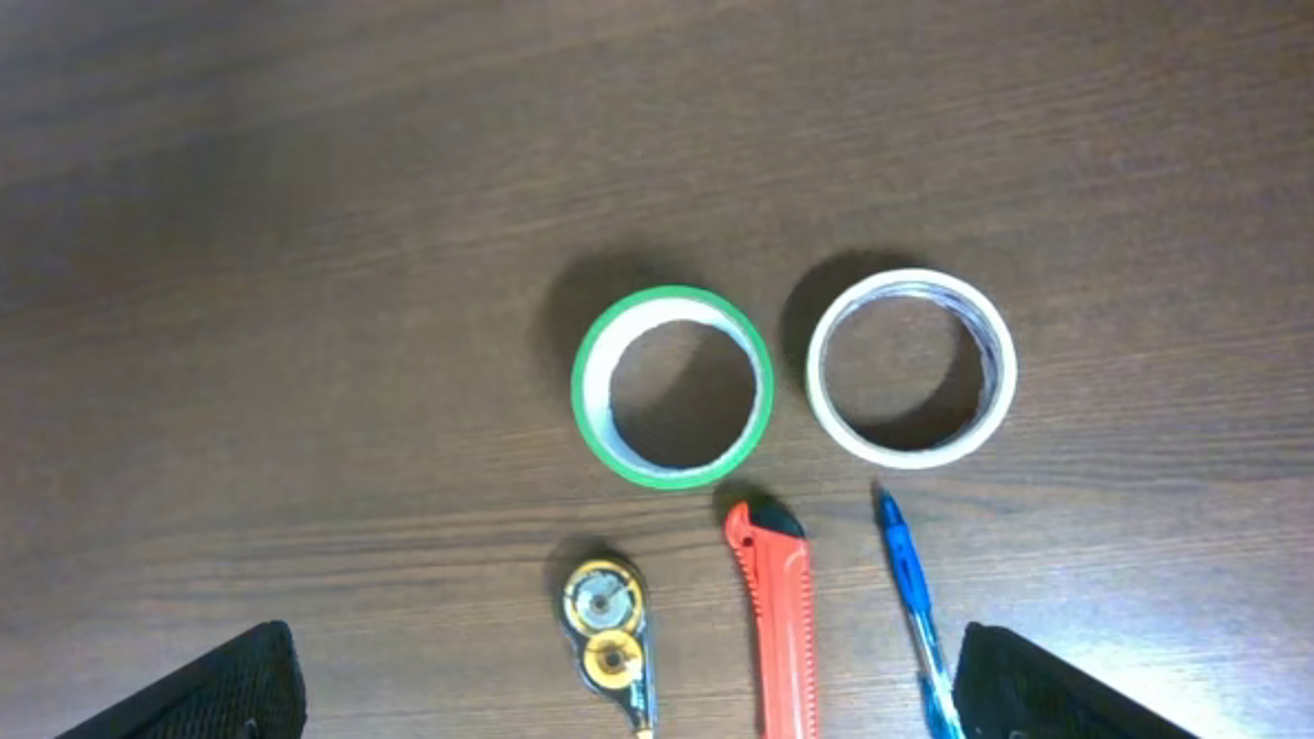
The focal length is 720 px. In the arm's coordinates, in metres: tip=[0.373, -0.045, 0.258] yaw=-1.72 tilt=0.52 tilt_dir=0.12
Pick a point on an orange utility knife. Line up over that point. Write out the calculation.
Orange utility knife: at (766, 538)
Spot straight below the gripper: (718, 505)
Offset right in the picture ≈ 0.023 m
Offset up in the picture ≈ -0.014 m
Picture right, in the arm's axes = (cos(yaw), sin(yaw)) = (cos(-1.72), sin(-1.72)) = (-0.149, -0.989)
Picture up, in the arm's axes = (-sin(yaw), cos(yaw)) = (0.989, -0.149)
Move = offset right · picture right + offset up · picture up = 0.023 · (-0.149, -0.989) + (-0.014) · (0.989, -0.149) = (-0.017, -0.021) m
Target = tip + move = (0.373, -0.045) + (-0.017, -0.021) = (0.356, -0.066) m
Length of the move = √((-0.017)² + (-0.021)²) = 0.027 m
Lined up before moving (within 0.02 m)? 0.027 ≥ 0.02, so no
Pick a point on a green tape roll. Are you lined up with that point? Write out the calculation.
Green tape roll: at (673, 302)
Spot straight below the gripper: (718, 505)
Offset right in the picture ≈ -0.017 m
Offset up in the picture ≈ 0.093 m
Picture right, in the arm's axes = (cos(yaw), sin(yaw)) = (cos(-1.72), sin(-1.72)) = (-0.149, -0.989)
Picture up, in the arm's axes = (-sin(yaw), cos(yaw)) = (0.989, -0.149)
Move = offset right · picture right + offset up · picture up = -0.017 · (-0.149, -0.989) + 0.093 · (0.989, -0.149) = (0.095, 0.003) m
Target = tip + move = (0.373, -0.045) + (0.095, 0.003) = (0.468, -0.042) m
Length of the move = √(0.095² + 0.003²) = 0.095 m
Lined up (within 0.02 m)? 0.095 ≥ 0.02, so no
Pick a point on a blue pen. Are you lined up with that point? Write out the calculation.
Blue pen: at (934, 695)
Spot straight below the gripper: (718, 505)
Offset right in the picture ≈ 0.101 m
Offset up in the picture ≈ -0.087 m
Picture right, in the arm's axes = (cos(yaw), sin(yaw)) = (cos(-1.72), sin(-1.72)) = (-0.149, -0.989)
Picture up, in the arm's axes = (-sin(yaw), cos(yaw)) = (0.989, -0.149)
Move = offset right · picture right + offset up · picture up = 0.101 · (-0.149, -0.989) + (-0.087) · (0.989, -0.149) = (-0.101, -0.087) m
Target = tip + move = (0.373, -0.045) + (-0.101, -0.087) = (0.272, -0.132) m
Length of the move = √((-0.101)² + (-0.087)²) = 0.133 m
Lined up (within 0.02 m)? 0.133 ≥ 0.02, so no
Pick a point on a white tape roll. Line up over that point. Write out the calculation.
White tape roll: at (914, 284)
Spot straight below the gripper: (718, 505)
Offset right in the picture ≈ 0.092 m
Offset up in the picture ≈ 0.104 m
Picture right, in the arm's axes = (cos(yaw), sin(yaw)) = (cos(-1.72), sin(-1.72)) = (-0.149, -0.989)
Picture up, in the arm's axes = (-sin(yaw), cos(yaw)) = (0.989, -0.149)
Move = offset right · picture right + offset up · picture up = 0.092 · (-0.149, -0.989) + 0.104 · (0.989, -0.149) = (0.089, -0.106) m
Target = tip + move = (0.373, -0.045) + (0.089, -0.106) = (0.462, -0.151) m
Length of the move = √(0.089² + (-0.106)²) = 0.138 m
Lined up before moving (within 0.02 m)? 0.138 ≥ 0.02, so no
